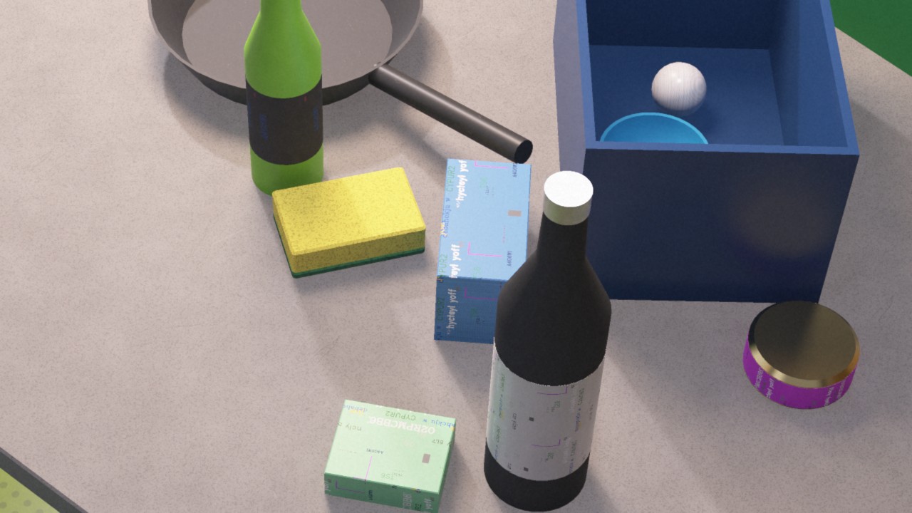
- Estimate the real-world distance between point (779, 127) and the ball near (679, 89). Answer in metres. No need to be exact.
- 0.1 meters
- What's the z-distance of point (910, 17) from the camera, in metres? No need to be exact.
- 1.7 meters
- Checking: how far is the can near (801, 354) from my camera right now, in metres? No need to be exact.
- 1.5 meters
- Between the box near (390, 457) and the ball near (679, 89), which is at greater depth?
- the ball
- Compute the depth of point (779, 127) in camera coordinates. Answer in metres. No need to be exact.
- 1.7 meters
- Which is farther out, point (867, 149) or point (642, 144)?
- point (867, 149)
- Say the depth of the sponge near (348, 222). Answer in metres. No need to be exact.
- 1.5 meters
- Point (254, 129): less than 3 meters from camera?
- yes
